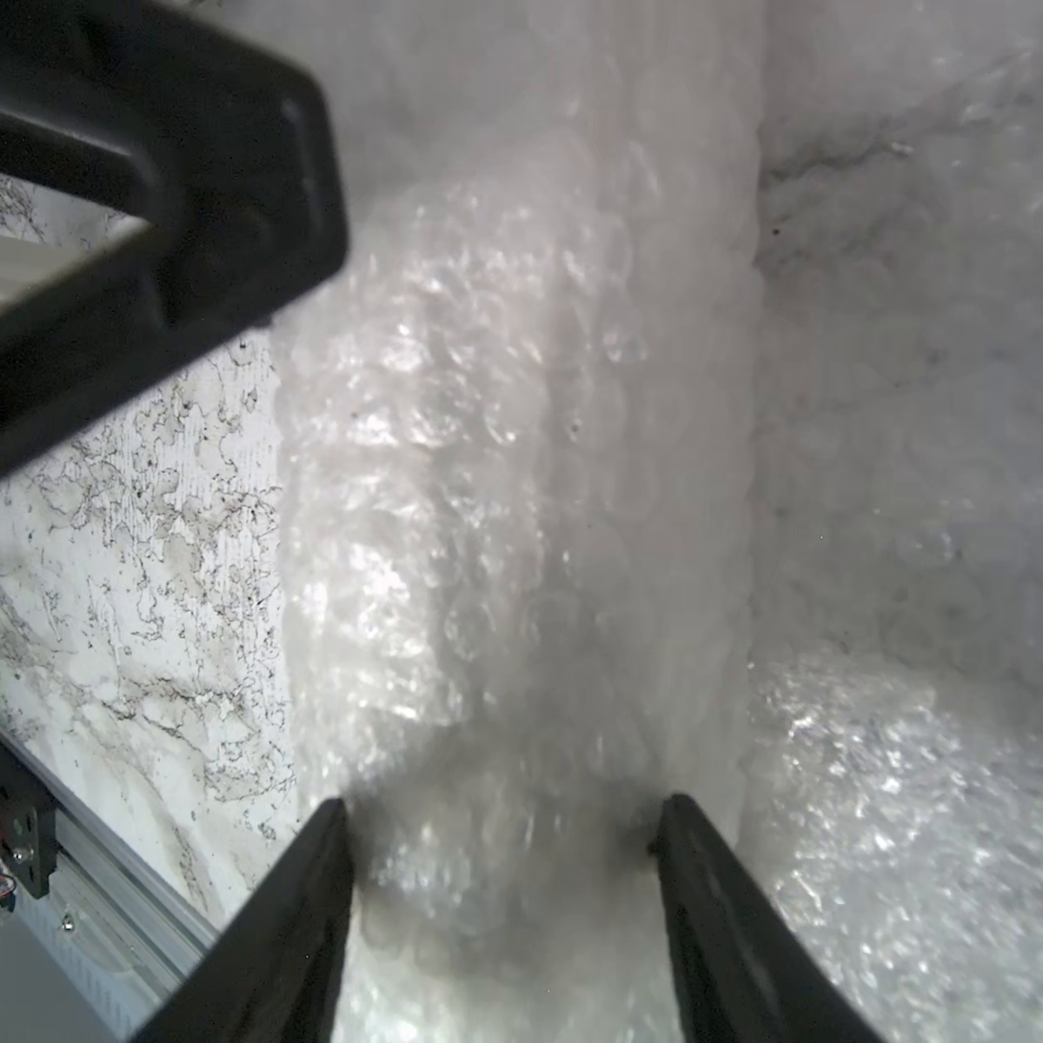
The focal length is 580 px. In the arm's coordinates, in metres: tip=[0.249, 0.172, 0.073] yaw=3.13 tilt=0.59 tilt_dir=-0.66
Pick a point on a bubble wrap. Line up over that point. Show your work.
Bubble wrap: pixel (517, 363)
Spot straight below the gripper: (513, 839)
Error right in the picture: about 0.007 m
Error up in the picture: about 0.069 m
Picture right, in the arm's axes = (cos(yaw), sin(yaw)) = (cos(3.13), sin(3.13)) = (-1.000, 0.012)
Picture up, in the arm's axes = (-sin(yaw), cos(yaw)) = (-0.012, -1.000)
Move = error right * picture right + error up * picture up = 0.007 * (-1.000, 0.012) + 0.069 * (-0.012, -1.000) = (-0.008, -0.069) m
New position = tip + move = (0.249, 0.172) + (-0.008, -0.069) = (0.241, 0.103) m
Distance to move = sqrt((-0.008)^2 + (-0.069)^2) = 0.069 m
Lined up already (within 0.02 m)? 0.069 >= 0.02, so no
